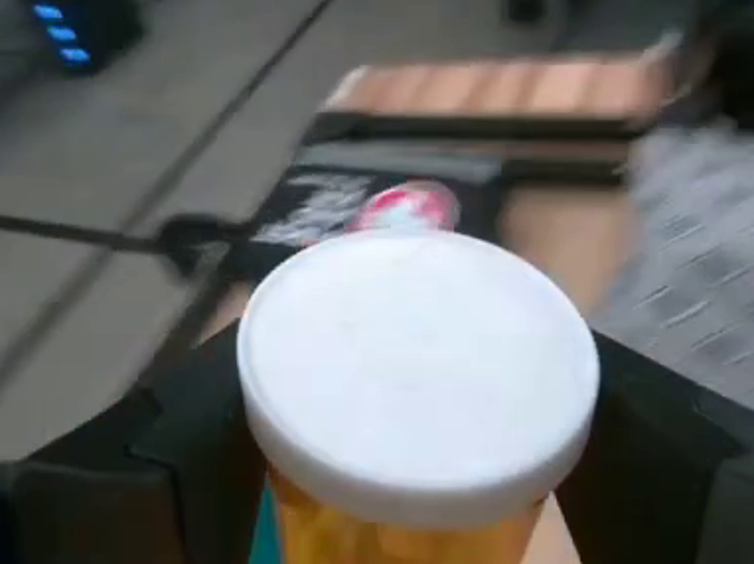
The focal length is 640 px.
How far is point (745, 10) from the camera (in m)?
0.342
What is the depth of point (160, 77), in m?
2.935
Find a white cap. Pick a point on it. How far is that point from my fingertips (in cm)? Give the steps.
Where the fingertips would meet: at (407, 333), depth: about 11.0 cm
White cap: at (417, 361), depth: about 7.7 cm
Ahead = object depth - fingertip depth = 7.7 - 11.0 = -3.3 cm
Right of the fingertips: about -0.2 cm
Down from the fingertips: about -0.2 cm
Straight-line distance = sqrt(ahead^2 + right^2 + down^2) = sqrt((-3.3)^2 + (-0.2)^2 + (-0.2)^2) = 3.3 cm
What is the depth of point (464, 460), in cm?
6.8
